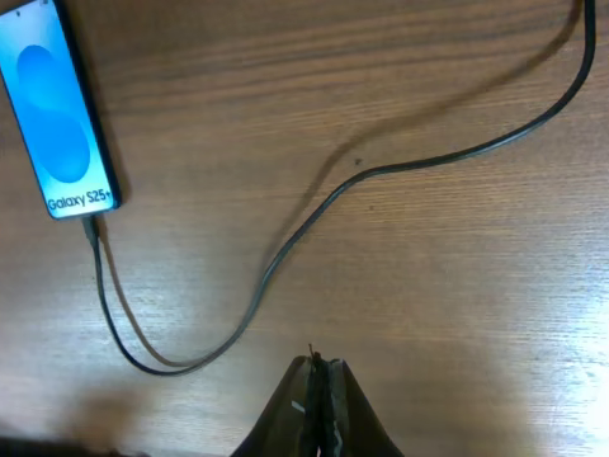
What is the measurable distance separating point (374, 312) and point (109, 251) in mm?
226

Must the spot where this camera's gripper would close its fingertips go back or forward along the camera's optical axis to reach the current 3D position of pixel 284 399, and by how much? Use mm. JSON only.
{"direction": "back", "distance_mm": 23}

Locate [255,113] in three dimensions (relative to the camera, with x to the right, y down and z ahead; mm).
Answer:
(-33, -78, 280)

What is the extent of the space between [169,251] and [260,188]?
98 mm

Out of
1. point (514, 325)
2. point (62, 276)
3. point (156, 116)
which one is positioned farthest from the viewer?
point (62, 276)

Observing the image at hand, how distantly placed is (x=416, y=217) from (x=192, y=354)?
22.1 cm

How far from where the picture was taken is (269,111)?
27.7 cm

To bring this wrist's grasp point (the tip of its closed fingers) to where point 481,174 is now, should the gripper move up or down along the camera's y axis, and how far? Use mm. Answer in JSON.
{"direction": "up", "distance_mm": 67}

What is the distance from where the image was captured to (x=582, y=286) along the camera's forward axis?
0.243 metres

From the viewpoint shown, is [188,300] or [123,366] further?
[123,366]

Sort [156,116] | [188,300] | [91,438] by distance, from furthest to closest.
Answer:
[91,438], [188,300], [156,116]

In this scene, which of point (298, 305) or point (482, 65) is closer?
point (482, 65)

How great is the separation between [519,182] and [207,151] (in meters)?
0.208

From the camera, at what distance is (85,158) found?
0.324 m

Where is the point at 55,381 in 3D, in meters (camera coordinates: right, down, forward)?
(-0.248, 0.153, 0.417)

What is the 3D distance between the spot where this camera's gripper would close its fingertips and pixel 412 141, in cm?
19.2

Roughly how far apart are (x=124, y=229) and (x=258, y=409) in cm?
18.5

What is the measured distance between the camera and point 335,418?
2.58 inches

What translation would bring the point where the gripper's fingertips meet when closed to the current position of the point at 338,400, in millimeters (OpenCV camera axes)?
(2, -5, -24)

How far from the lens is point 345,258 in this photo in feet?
0.940

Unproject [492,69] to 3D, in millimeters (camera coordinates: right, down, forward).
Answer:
(107, -91, 229)

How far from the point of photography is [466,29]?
0.229 metres

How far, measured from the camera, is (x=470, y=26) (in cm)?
22.8

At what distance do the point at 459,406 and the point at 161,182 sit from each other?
0.274 metres

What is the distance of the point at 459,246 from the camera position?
260 mm

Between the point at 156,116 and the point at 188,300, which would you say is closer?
the point at 156,116

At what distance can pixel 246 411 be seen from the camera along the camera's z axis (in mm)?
350
